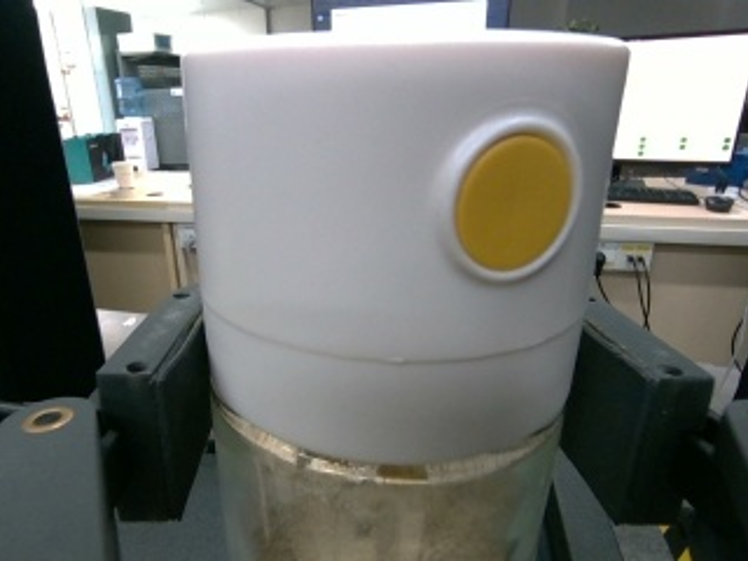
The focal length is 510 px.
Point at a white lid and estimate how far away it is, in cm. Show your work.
Position in the image: (384, 291)
Opposite edges: (404, 41), (409, 462)
Size in the image = √((409 - 404)² + (462 - 41)²) = 421 px
Actual size ≈ 4.9 cm
Distance = focal length · actual size / size in the image = 510 · 4.9 / 421 = 5.9 cm
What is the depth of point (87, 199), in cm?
156.5
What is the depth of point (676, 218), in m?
1.331
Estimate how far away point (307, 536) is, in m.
0.072
